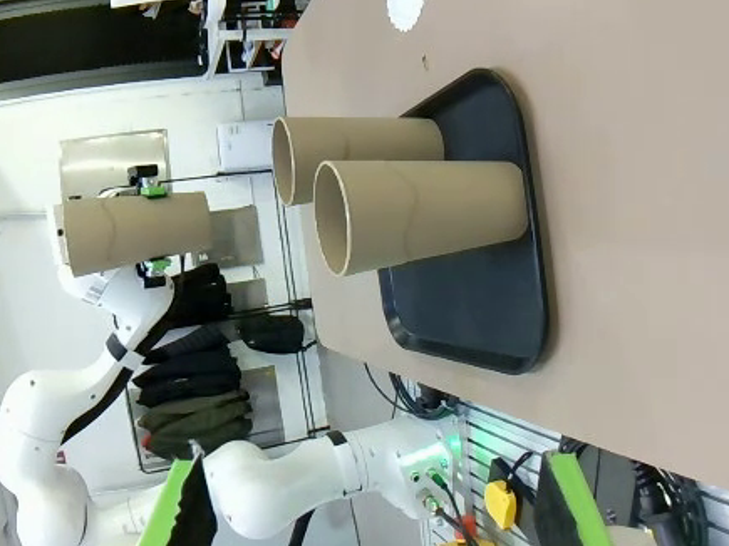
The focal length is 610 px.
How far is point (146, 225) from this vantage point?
24.93 inches

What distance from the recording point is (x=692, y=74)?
303 millimetres

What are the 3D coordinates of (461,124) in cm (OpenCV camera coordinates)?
(9.0, -13.9, 55.4)

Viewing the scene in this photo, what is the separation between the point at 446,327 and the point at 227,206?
12.366 feet

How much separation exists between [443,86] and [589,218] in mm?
235

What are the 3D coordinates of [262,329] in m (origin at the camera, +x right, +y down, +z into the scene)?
(-0.681, 0.371, 4.013)

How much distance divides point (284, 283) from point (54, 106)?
2105mm

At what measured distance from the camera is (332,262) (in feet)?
1.551

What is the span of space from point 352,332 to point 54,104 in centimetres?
378.6

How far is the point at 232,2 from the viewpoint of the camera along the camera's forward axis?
115.22 inches

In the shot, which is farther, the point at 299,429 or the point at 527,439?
the point at 299,429

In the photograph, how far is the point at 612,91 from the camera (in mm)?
370

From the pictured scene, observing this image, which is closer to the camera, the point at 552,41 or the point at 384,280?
the point at 552,41

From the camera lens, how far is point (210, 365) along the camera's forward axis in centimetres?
389.8

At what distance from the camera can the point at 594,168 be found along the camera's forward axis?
15.73 inches

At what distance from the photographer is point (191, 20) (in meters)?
4.163

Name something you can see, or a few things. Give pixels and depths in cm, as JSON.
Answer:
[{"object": "tray", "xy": [490, 302], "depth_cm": 55.2}]
